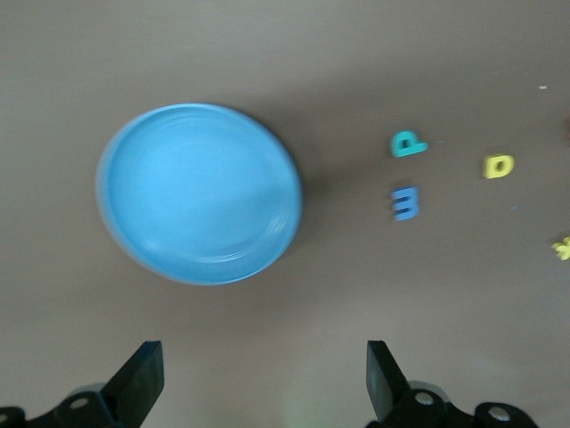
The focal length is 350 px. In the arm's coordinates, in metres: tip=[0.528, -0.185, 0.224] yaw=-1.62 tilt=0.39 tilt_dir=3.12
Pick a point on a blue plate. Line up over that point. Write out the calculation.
Blue plate: pixel (199, 186)
Where the gripper would land: (274, 182)
Error right in the image ~ -0.078 m
Error up in the image ~ -0.004 m
Image right, in the arm's axes = (cos(yaw), sin(yaw)) = (cos(-1.62), sin(-1.62)) = (-0.049, -0.999)
Image up, in the arm's axes = (-sin(yaw), cos(yaw)) = (0.999, -0.049)
Move = error right * image right + error up * image up = -0.078 * (-0.049, -0.999) + (-0.004) * (0.999, -0.049) = (0.000, 0.078) m
New position = tip + move = (0.528, -0.185) + (0.000, 0.078) = (0.528, -0.107) m
Length of the move = sqrt(0.000**2 + 0.078**2) = 0.078 m
Lined up before the move (within 0.02 m)? 0.078 >= 0.02, so no
